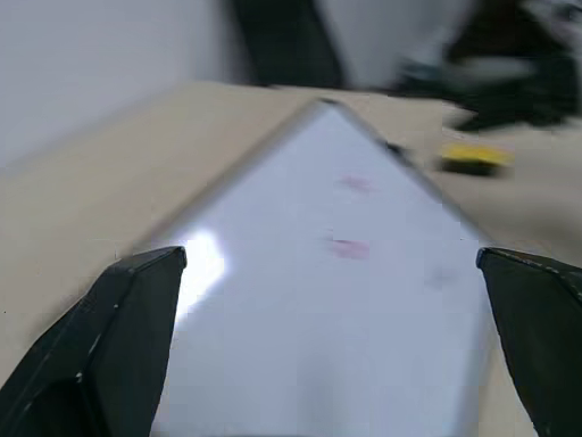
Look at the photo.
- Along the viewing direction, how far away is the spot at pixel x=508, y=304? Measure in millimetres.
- Approx. 90 mm
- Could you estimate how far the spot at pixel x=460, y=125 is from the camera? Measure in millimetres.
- Approx. 398 mm
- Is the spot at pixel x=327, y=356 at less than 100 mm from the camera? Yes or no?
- No
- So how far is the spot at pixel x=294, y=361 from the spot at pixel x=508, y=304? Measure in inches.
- Approx. 5.8 in
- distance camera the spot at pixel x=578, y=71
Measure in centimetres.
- Approx. 33.6 cm
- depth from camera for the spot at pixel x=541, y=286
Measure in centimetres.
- Approx. 7.8 cm
